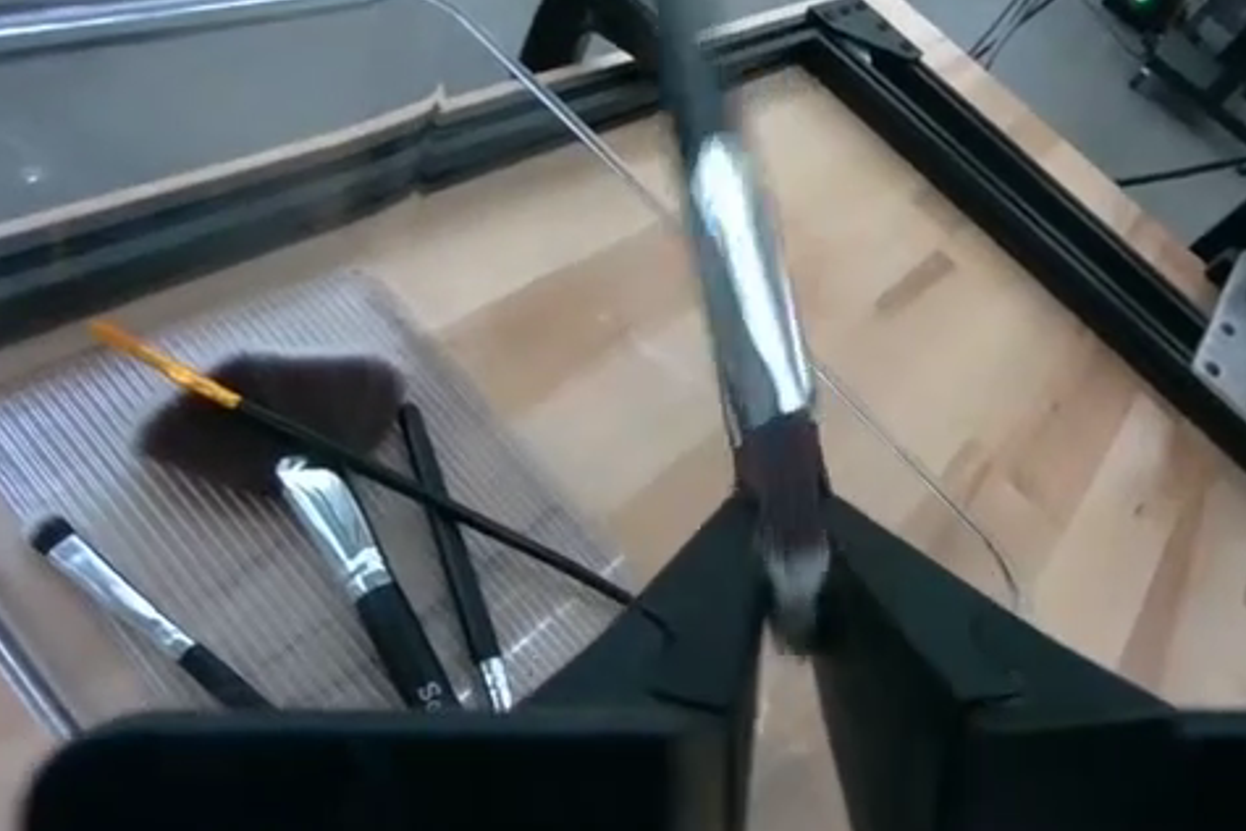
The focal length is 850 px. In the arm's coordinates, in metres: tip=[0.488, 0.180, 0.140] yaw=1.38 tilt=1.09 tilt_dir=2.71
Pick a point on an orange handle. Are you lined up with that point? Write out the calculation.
Orange handle: at (182, 373)
Spot straight below the gripper: (786, 528)
Offset right in the image ≈ -0.107 m
Offset up in the image ≈ 0.090 m
Image right, in the arm's axes = (cos(yaw), sin(yaw)) = (cos(1.38), sin(1.38)) = (0.190, 0.982)
Image up, in the arm's axes = (-sin(yaw), cos(yaw)) = (-0.982, 0.190)
Move = offset right × image right + offset up × image up = -0.107 × (0.190, 0.982) + 0.090 × (-0.982, 0.190) = (-0.109, -0.088) m
Target = tip + move = (0.488, 0.180) + (-0.109, -0.088) = (0.379, 0.092) m
Length of the move = √((-0.109)² + (-0.088)²) = 0.140 m
Lined up (within 0.02 m)? 0.140 ≥ 0.02, so no
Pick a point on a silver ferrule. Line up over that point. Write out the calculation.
Silver ferrule: at (738, 321)
Spot straight below the gripper: (786, 528)
Offset right in the image ≈ -0.014 m
Offset up in the image ≈ 0.017 m
Image right, in the arm's axes = (cos(yaw), sin(yaw)) = (cos(1.38), sin(1.38)) = (0.190, 0.982)
Image up, in the arm's axes = (-sin(yaw), cos(yaw)) = (-0.982, 0.190)
Move = offset right × image right + offset up × image up = -0.014 × (0.190, 0.982) + 0.017 × (-0.982, 0.190) = (-0.019, -0.011) m
Target = tip + move = (0.488, 0.180) + (-0.019, -0.011) = (0.469, 0.169) m
Length of the move = √((-0.019)² + (-0.011)²) = 0.022 m
Lined up to begin with (within 0.02 m)? 0.022 ≥ 0.02, so no
